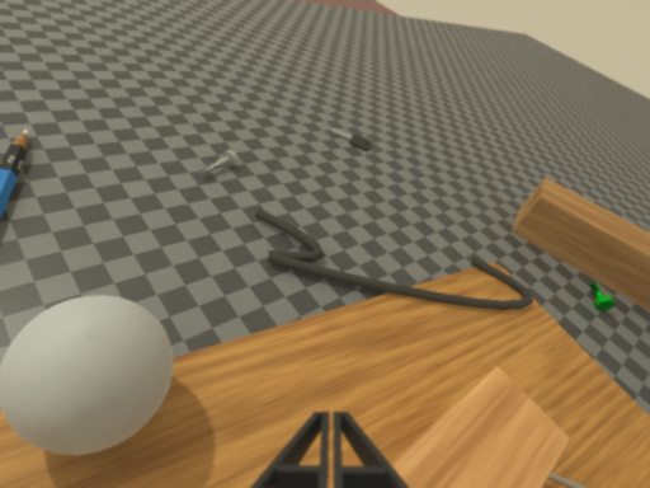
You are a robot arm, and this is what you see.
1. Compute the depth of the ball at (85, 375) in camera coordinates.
Depth: 0.128 metres.
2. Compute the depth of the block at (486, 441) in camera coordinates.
Depth: 0.163 metres.
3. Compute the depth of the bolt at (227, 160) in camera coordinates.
Depth: 0.317 metres.
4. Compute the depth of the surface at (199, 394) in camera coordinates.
Depth: 0.186 metres.
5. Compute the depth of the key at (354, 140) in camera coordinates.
Depth: 0.415 metres.
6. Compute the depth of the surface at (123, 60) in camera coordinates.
Depth: 0.397 metres.
